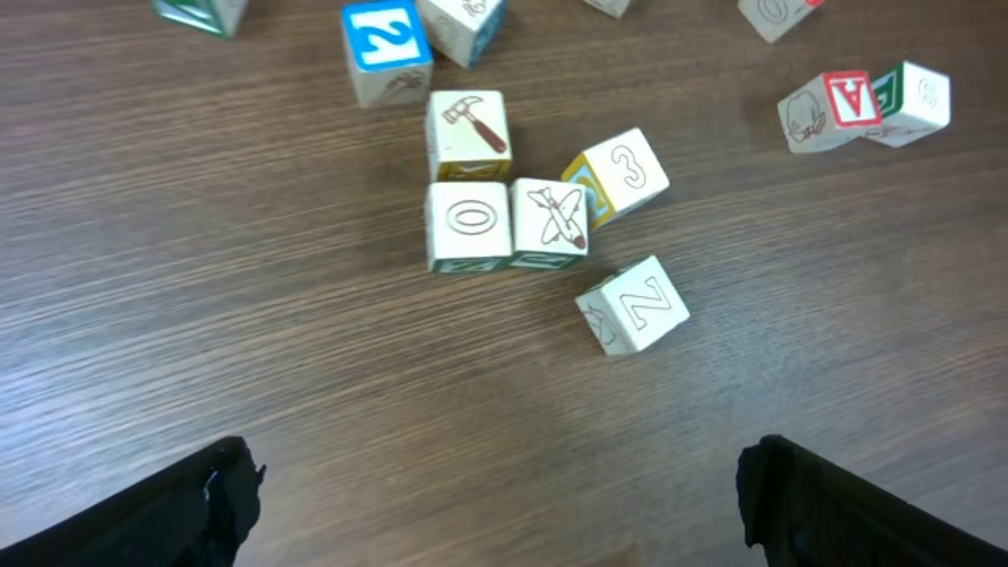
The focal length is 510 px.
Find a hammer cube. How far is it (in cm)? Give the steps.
Location: (466, 115)
Endpoints: (427, 136), (507, 136)
Apparent span = 507 - 427 = 80 px
Physical span ~ 3.3 cm
Distance = focal length * physical span / apparent span = 510 * 3.3 / 80 = 21.0 cm
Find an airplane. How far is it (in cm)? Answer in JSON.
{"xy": [561, 227], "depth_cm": 20.8}
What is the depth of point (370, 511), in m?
0.200
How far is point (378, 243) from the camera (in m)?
0.220
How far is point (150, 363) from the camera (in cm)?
19.3
